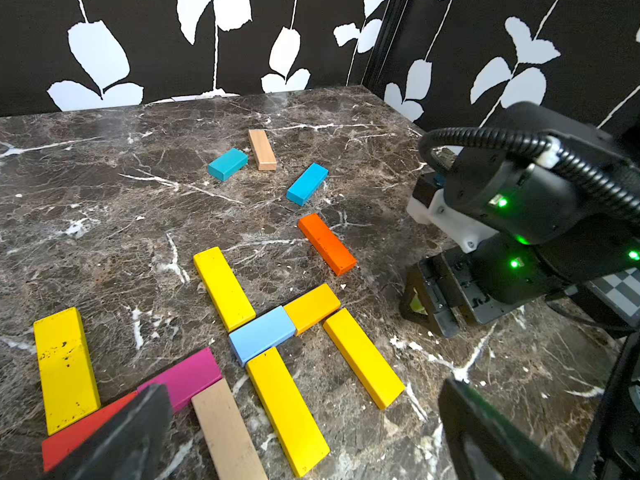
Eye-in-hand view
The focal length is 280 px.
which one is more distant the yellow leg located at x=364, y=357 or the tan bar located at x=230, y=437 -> yellow leg
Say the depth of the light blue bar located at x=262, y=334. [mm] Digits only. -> 267
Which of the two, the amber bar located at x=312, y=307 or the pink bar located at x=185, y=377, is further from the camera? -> amber bar
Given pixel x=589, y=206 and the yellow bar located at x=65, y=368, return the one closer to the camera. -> pixel x=589, y=206
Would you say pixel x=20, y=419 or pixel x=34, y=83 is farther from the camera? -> pixel x=34, y=83
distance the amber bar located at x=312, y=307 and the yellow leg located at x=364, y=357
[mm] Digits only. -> 69
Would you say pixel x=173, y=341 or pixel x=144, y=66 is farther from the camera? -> pixel x=144, y=66
